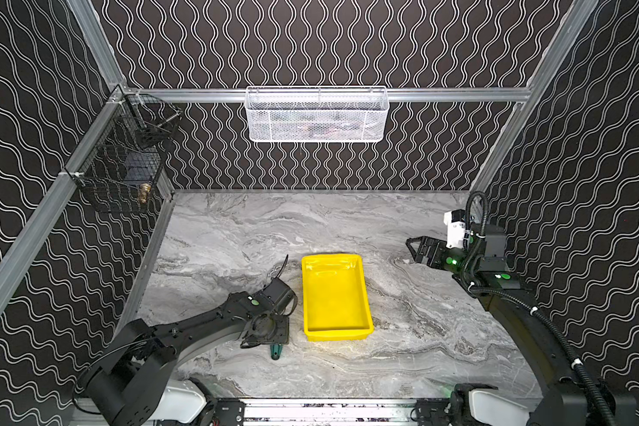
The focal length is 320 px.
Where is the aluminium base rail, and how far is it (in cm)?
(263, 419), 76.8 cm
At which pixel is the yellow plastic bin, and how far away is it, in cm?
(335, 299), 93.5 cm
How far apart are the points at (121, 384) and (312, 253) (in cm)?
69.0
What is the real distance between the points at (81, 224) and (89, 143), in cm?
19.8
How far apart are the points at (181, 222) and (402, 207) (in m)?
0.798
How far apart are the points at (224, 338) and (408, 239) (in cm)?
49.5
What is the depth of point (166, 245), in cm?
107.7
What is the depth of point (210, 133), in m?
1.089
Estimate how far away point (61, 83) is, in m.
0.722
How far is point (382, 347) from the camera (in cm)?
86.9
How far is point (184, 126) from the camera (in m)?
1.065
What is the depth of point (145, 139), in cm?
94.1
